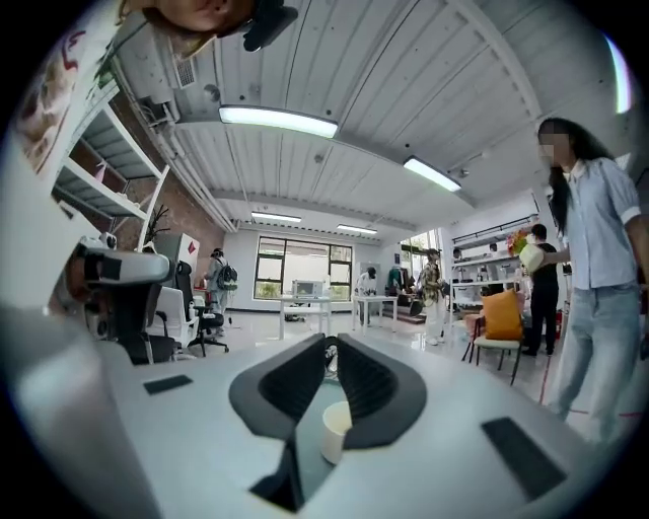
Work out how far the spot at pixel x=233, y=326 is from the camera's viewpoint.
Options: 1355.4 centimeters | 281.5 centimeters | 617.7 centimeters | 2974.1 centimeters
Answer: 281.5 centimeters
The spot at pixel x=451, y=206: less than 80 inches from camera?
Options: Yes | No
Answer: No
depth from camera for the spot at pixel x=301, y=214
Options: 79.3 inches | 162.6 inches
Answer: 162.6 inches
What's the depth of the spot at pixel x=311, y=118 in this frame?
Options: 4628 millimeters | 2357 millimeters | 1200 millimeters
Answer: 1200 millimeters
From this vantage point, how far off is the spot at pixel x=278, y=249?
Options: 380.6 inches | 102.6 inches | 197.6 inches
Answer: 197.6 inches
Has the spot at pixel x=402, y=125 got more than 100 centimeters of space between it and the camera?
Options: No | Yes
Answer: Yes
